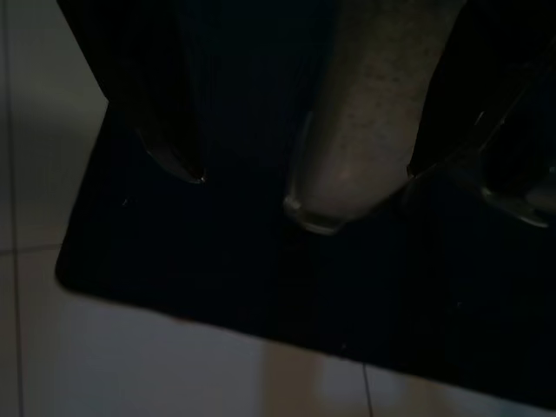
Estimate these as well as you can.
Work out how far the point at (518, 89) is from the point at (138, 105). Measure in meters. 0.072
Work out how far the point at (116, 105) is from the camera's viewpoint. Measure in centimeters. 7.1
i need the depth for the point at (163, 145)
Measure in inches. 3.2
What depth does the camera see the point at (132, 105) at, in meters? 0.070
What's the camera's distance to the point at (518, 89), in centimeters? 6.4
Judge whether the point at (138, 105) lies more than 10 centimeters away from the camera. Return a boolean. False
